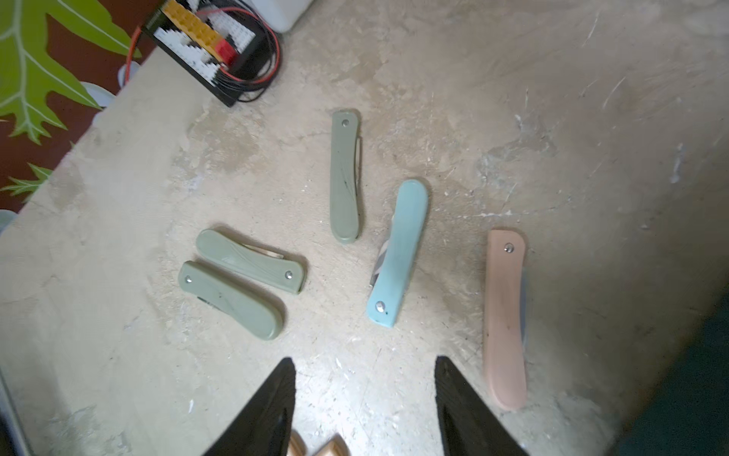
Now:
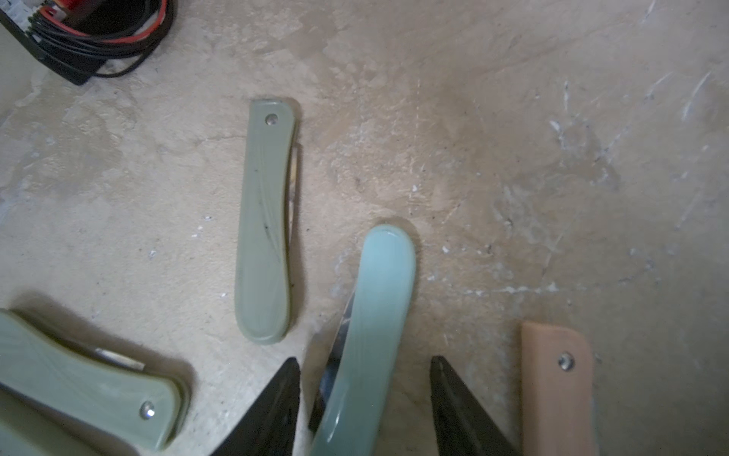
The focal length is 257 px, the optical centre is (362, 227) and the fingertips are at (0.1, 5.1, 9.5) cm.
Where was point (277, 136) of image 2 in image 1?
[349, 132]
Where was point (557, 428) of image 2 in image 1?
[501, 281]
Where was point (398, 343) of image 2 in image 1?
[417, 240]
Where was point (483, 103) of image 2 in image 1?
[473, 105]
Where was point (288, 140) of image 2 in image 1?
[355, 134]
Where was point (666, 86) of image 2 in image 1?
[594, 88]
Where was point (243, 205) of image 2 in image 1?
[332, 171]
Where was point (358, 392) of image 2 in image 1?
[396, 261]
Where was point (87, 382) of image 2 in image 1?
[258, 262]
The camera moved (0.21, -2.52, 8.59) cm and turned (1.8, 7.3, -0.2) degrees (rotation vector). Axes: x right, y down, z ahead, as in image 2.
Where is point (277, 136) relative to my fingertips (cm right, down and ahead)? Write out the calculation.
Match in image 1: (349, 132)
Lens distortion: small
Without the rotation = (349, 132) rotated by (-1.8, -7.3, 0.2) degrees = (316, 140)
Shift in x = 316 − 277 = 39 px
Pixels from centre = 316 − 362 = -46 px
Depth = (focal length × move right − pixels from centre × move ahead) / shift = (257 × 0.21 − (-46) × 8.59) / 39 = (53.97 − (-395.14)) / 39 = 449.11 / 39 = 11.5 cm
Right of the camera ≈ -3.8 cm
Down from the camera ≈ -3.8 cm
Offset = (right, down, depth) − fingertips = (-3.8, -3.8, 11.5) − (0.1, 5.1, 9.5) = (-3.9, -8.9, 2.0) cm
Would closing now pinch that exact spot? no
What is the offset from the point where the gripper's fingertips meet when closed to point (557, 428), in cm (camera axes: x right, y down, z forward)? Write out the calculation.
Match in image 1: (501, 281)
Lens distortion: small
Without the rotation = (501, 281) rotated by (-1.8, -7.3, 0.2) degrees = (462, 287)
Shift in y = 287 − 428 = -141 px
Pixels from centre = 287 − 227 = 60 px
Depth = (focal length × move down − pixels from centre × move ahead) / shift = (257 × (-2.52) − 60 × 8.59) / (-141) = (-647.64 − 515.4) / (-141) = -1163.04 / (-141) = 8.2 cm
Right of the camera ≈ 6.3 cm
Down from the camera ≈ 6.0 cm
Offset = (right, down, depth) − fingertips = (6.3, 6.0, 8.2) − (0.1, 5.1, 9.5) = (6.2, 0.9, -1.3) cm
Would closing now pinch that exact spot? no
